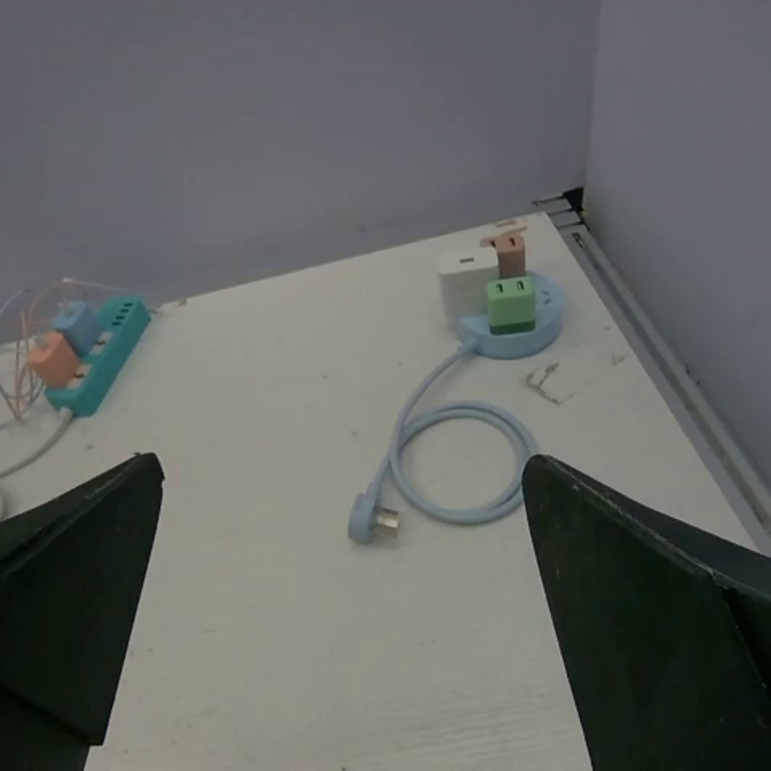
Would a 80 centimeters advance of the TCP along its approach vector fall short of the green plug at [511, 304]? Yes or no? No.
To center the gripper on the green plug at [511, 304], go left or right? Right.
